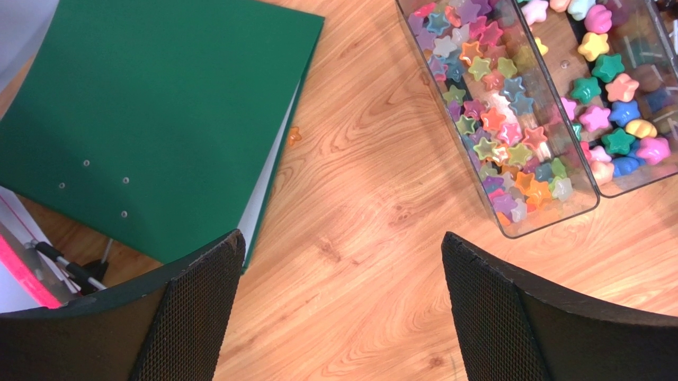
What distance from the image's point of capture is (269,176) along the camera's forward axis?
1.230 ft

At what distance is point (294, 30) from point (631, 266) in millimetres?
402

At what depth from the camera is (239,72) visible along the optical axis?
347mm

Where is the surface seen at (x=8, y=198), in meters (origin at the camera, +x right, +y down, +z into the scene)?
(-0.463, 0.006, 0.470)

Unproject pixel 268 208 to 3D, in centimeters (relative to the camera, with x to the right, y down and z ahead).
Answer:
(-8.7, 1.7, 39.6)

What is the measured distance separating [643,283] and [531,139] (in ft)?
0.582

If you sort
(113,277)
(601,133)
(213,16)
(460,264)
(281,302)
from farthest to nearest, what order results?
(113,277), (281,302), (213,16), (601,133), (460,264)

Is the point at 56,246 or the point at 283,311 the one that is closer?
the point at 283,311

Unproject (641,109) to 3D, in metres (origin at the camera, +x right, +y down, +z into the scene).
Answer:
(0.260, -0.074, 0.297)

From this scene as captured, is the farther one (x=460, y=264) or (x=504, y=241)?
(x=504, y=241)

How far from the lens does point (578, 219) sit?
33.3cm

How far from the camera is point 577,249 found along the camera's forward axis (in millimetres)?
335

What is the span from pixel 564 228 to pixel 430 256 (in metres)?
0.133

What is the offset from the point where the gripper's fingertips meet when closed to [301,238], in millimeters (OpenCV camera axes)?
(-48, 32, 243)

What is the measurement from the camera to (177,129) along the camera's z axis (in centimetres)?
34.9

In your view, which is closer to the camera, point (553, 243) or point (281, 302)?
point (553, 243)

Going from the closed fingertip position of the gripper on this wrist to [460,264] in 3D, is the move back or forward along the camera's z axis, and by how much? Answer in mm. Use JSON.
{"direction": "back", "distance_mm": 25}

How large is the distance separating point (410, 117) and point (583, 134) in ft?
0.530

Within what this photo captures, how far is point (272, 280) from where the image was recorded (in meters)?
0.407

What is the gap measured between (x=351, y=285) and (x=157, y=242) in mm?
208

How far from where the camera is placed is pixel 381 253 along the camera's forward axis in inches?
14.80

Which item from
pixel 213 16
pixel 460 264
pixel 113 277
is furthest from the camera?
pixel 113 277

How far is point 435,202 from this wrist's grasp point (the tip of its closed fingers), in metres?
0.229

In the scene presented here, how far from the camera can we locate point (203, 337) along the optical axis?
10.5 cm

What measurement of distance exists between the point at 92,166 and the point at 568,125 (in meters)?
0.452

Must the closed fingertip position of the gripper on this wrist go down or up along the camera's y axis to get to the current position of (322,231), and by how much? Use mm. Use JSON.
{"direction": "down", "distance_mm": 23}

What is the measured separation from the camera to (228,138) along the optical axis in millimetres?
340
